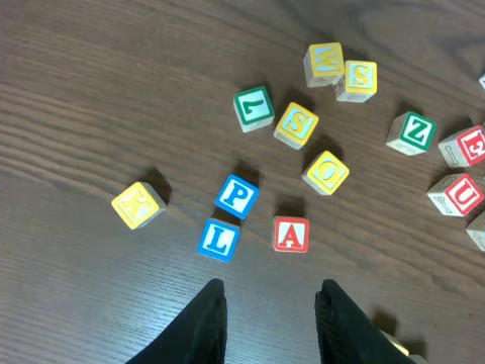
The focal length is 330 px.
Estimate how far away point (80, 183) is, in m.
0.305
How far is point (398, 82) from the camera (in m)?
0.336
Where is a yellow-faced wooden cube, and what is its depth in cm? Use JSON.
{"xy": [137, 205], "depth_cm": 27.9}
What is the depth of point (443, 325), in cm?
32.7
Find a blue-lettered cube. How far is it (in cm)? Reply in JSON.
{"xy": [236, 198], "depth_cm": 28.6}
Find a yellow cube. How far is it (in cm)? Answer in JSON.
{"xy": [325, 173], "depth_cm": 29.4}
